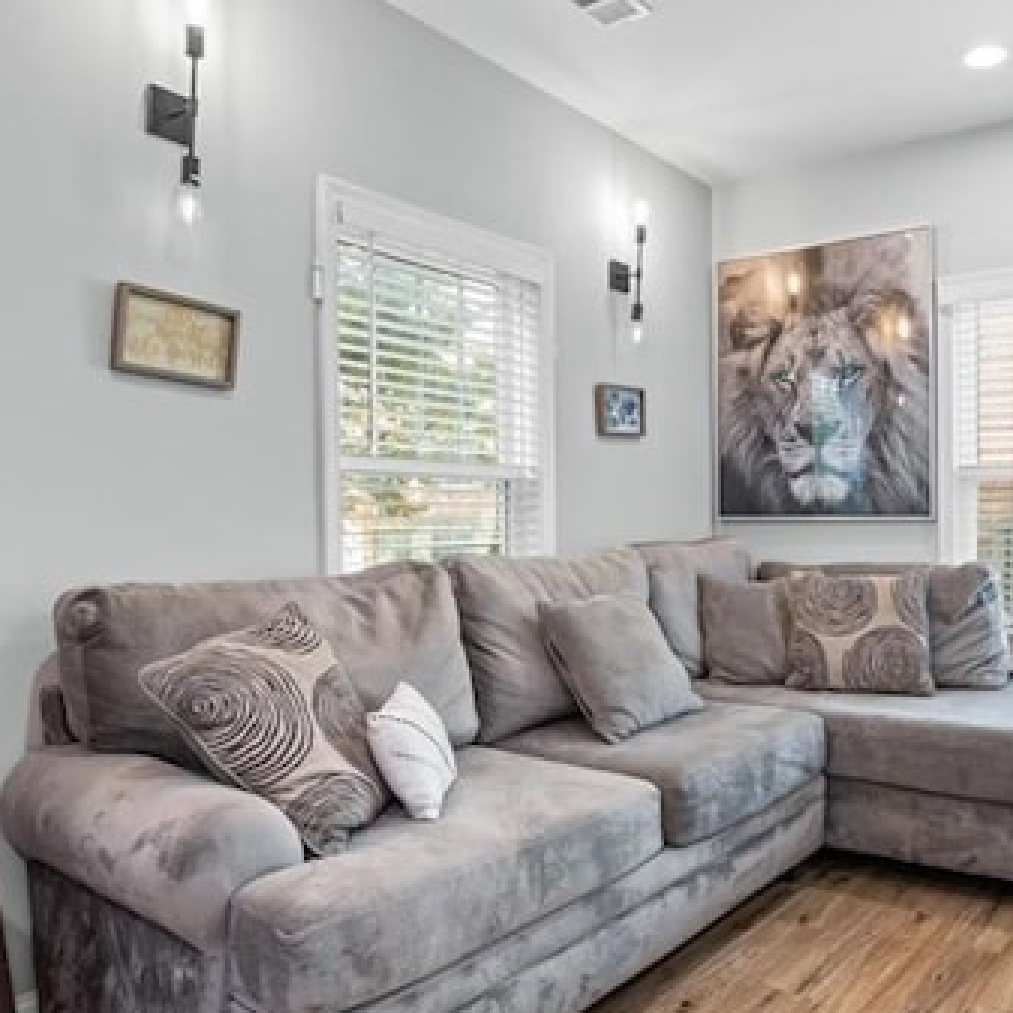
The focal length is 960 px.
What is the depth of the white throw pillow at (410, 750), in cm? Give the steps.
Endpoints: (387, 696), (442, 813)
Actual size: about 27.7 cm
Apparent size = sqrt((442 - 387)^2 + (813 - 696)^2) = 129 px
Distance from the camera = focal length * actual size / apparent size = 960 * 27.7 / 129 = 206.1 cm
